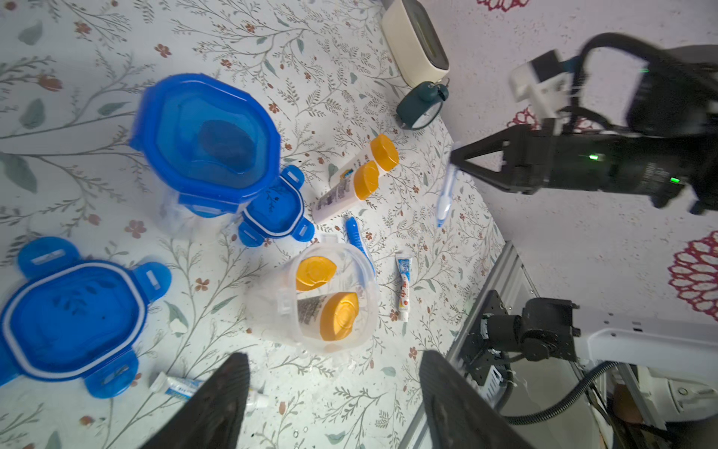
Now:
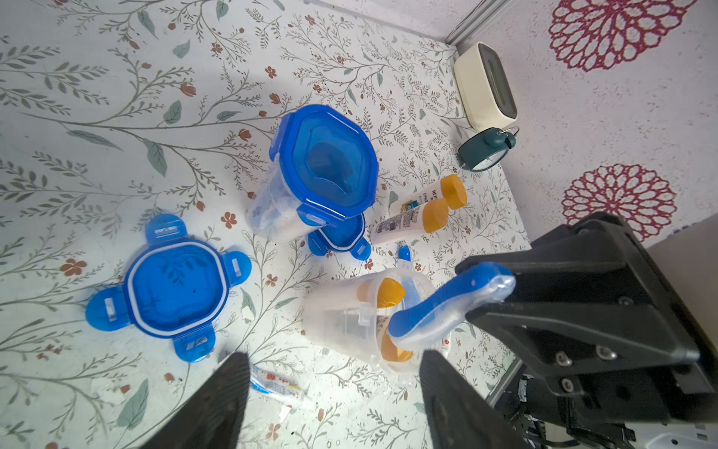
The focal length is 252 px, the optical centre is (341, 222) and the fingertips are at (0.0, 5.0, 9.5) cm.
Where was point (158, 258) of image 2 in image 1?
[45, 290]
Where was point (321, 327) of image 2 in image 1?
[269, 321]
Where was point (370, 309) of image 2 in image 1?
[291, 295]
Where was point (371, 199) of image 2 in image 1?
[278, 175]
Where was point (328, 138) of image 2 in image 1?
[213, 113]
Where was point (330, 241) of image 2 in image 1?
[265, 229]
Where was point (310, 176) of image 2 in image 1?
[187, 161]
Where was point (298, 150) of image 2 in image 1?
[165, 132]
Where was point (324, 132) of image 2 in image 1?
[203, 106]
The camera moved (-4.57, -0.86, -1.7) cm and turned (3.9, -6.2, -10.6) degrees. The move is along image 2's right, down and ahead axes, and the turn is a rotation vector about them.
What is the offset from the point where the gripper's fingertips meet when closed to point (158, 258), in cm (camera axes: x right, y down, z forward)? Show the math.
Match in image 1: (45, 290)
Lens distortion: small
Corrected for the turn = (45, 290) rotated by (-3.9, 6.2, 10.6) degrees = (92, 252)
Shift in x = 92 - 158 = -66 px
Pixels from centre = 92 - 341 = -249 px
Depth = (focal length * move right - pixels from centre * move ahead) / shift = (252 * (-4.57) - (-249) * (-1.7)) / (-66) = (-1151.64 - 423.3) / (-66) = -1574.94 / (-66) = 23.9 cm
Right of the camera ≈ -17.4 cm
Down from the camera ≈ 3.2 cm
Offset = (right, down, depth) - fingertips = (-17.4, 3.2, 23.9) - (0.0, 5.0, 9.5) = (-17.4, -1.8, 14.4) cm
Would the fingertips close on that exact spot? no
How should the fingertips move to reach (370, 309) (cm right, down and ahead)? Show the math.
Match in image 1: (291, 295)
Lens distortion: small
Corrected for the turn = (291, 295) rotated by (-3.9, 6.2, 10.6) degrees = (304, 304)
Shift in x = 304 - 370 = -66 px
Pixels from centre = 304 - 341 = -37 px
Depth = (focal length * move right - pixels from centre * move ahead) / shift = (252 * (-4.57) - (-37) * (-1.7)) / (-66) = (-1151.64 - 62.9) / (-66) = -1214.54 / (-66) = 18.4 cm
Right of the camera ≈ 2.1 cm
Down from the camera ≈ 6.0 cm
Offset = (right, down, depth) - fingertips = (2.1, 6.0, 18.4) - (0.0, 5.0, 9.5) = (2.1, 1.0, 8.9) cm
Would the fingertips close on that exact spot? no
